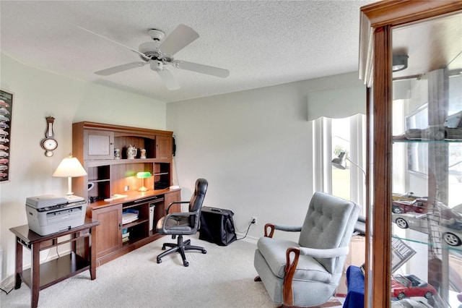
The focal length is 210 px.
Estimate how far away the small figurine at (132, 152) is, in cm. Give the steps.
Edges: (130, 144), (130, 159)
Actual size: about 23.5 cm
Size in pixels = 159 - 144 = 15 px
Distance from the camera = focal length * actual size / size in pixels = 210 * 23.5 / 15 = 329.0 cm
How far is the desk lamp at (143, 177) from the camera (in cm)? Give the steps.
Edges: (143, 171), (143, 191)
Actual size: about 33.5 cm
Size in pixels = 191 - 171 = 20 px
Distance from the camera = focal length * actual size / size in pixels = 210 * 33.5 / 20 = 351.8 cm
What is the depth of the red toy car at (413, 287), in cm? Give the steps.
Edges: (391, 290), (435, 290)
Actual size: about 20.2 cm
Size in pixels = 435 - 391 = 44 px
Distance from the camera = focal length * actual size / size in pixels = 210 * 20.2 / 44 = 96.4 cm
